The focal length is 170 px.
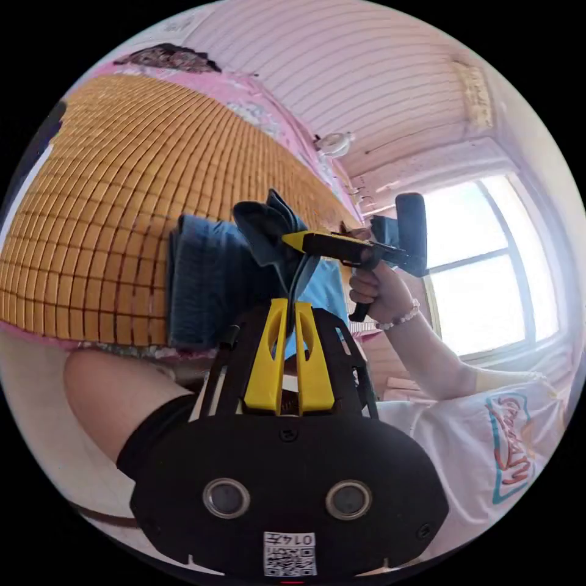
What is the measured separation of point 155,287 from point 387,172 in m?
2.68

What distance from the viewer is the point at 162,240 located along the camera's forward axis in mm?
223

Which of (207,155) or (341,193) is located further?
(341,193)

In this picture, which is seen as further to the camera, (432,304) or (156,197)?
(432,304)

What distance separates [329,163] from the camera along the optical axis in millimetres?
1240

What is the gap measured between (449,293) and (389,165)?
183.2cm

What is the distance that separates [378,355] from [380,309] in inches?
76.30

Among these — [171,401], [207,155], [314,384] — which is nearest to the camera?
[314,384]

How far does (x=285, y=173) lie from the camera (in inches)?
23.56

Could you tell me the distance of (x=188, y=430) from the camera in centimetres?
4.2

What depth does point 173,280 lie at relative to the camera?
8.83 inches

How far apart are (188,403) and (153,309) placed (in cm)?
14.2

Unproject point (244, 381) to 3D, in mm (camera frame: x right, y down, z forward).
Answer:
(-22, 35, 66)

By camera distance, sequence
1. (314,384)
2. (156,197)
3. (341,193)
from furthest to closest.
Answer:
(341,193) → (156,197) → (314,384)

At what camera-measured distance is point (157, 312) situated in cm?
20.2

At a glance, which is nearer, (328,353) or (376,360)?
(328,353)

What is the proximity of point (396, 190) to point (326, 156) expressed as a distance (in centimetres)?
116.4

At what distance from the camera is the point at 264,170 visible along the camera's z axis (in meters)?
0.50

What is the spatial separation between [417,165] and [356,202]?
3.987 ft

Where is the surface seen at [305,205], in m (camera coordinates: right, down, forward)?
(0.042, -0.392, 0.657)

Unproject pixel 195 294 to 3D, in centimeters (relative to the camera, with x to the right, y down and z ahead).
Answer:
(-14.5, -0.7, 22.5)

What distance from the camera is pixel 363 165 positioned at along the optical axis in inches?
72.16

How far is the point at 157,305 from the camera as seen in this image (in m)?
0.20
